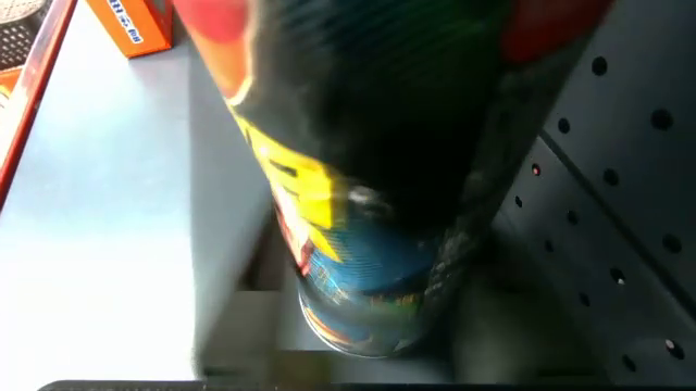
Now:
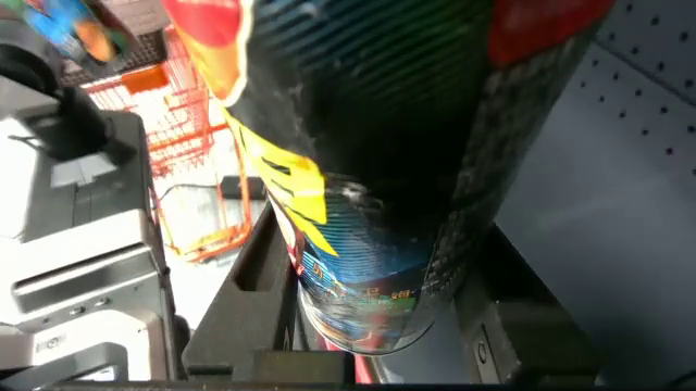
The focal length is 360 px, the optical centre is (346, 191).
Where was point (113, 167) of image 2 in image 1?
out of view
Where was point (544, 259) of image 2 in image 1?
out of view
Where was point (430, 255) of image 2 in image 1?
on the gripper
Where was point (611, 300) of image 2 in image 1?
out of view
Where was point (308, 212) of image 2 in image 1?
on the gripper
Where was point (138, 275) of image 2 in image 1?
out of view
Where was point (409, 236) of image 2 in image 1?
on the gripper
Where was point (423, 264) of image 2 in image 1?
on the gripper
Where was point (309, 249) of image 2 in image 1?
on the gripper
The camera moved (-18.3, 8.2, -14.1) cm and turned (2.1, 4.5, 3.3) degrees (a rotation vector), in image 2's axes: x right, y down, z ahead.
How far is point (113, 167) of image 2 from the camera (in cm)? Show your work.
In image 1: out of view, so can't triangulate
Depth ~ 47.6 cm
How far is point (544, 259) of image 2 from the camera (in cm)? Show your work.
In image 1: out of view, so can't triangulate
Depth ~ 26.7 cm
